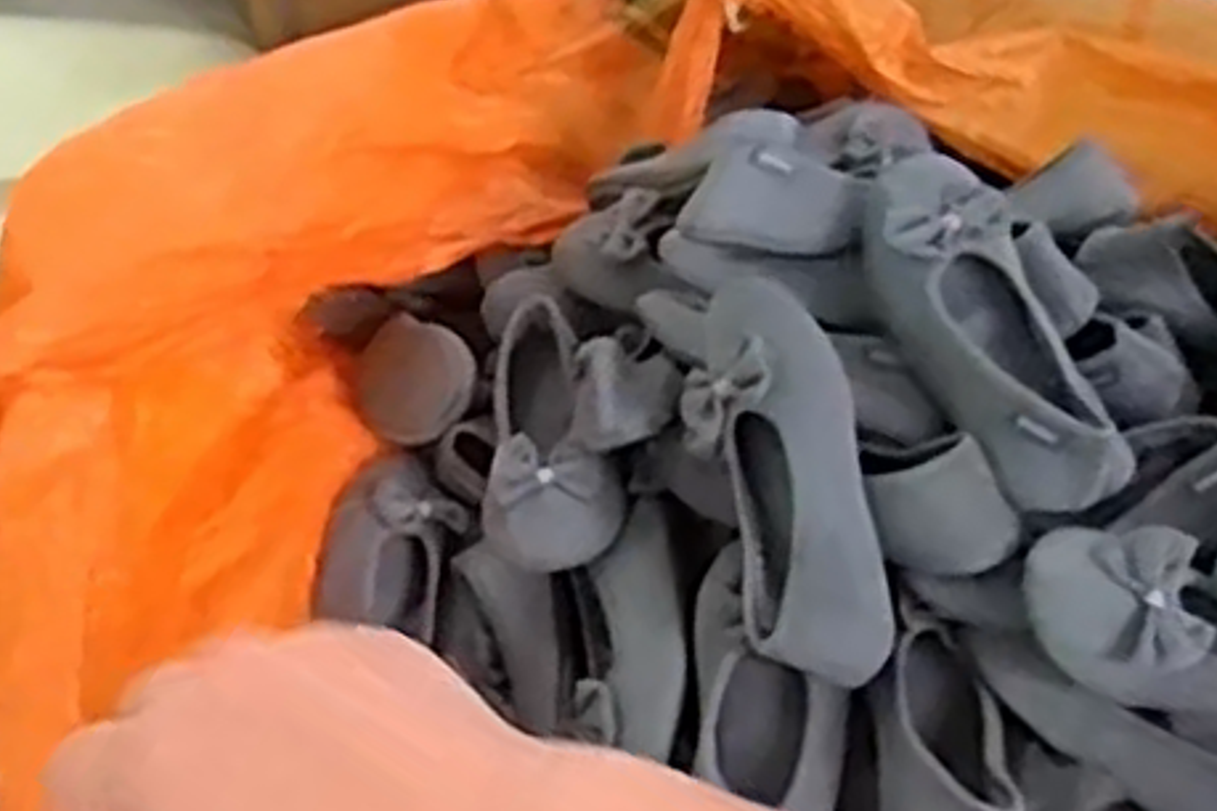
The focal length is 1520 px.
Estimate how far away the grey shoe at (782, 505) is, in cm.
92.0
